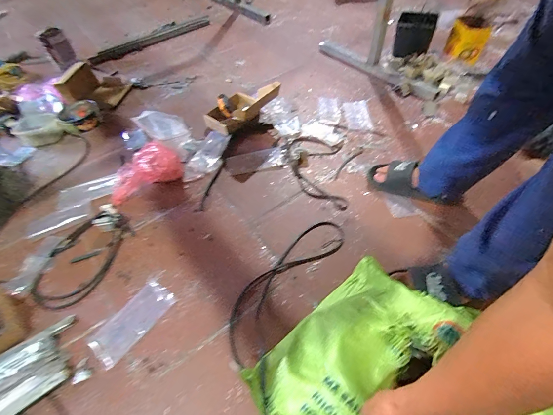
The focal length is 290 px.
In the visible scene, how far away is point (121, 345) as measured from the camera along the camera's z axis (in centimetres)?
64.3

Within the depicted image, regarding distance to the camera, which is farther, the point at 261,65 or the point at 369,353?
the point at 261,65

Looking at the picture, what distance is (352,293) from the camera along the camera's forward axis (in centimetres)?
64.8

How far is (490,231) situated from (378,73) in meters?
0.915

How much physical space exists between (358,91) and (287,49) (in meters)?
0.572

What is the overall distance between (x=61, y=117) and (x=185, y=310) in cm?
96.2

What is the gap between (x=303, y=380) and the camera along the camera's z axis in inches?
19.39

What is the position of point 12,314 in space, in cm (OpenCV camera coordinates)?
(-62.5, 25.4, 67.7)

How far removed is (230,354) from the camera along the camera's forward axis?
2.049 ft

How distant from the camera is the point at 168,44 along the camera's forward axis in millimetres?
1619

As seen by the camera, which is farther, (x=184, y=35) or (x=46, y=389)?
(x=184, y=35)

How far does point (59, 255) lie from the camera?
79.1 centimetres

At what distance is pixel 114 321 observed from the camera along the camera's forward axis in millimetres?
672

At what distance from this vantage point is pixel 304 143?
102.1 cm

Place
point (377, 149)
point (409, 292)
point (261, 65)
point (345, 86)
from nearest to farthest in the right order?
point (409, 292), point (377, 149), point (345, 86), point (261, 65)

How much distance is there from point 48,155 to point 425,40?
1.564m

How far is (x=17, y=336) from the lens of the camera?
25.77 inches

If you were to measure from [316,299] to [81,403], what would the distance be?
53.5cm

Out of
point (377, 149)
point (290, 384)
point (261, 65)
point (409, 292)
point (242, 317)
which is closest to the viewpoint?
point (290, 384)

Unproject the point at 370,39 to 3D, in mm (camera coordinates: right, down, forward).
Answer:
(480, -856, 1459)

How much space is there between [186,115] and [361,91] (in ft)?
2.444

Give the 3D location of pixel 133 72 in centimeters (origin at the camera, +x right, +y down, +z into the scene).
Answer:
(-70.9, -66.5, 141.2)

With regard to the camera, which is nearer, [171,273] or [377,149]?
[171,273]
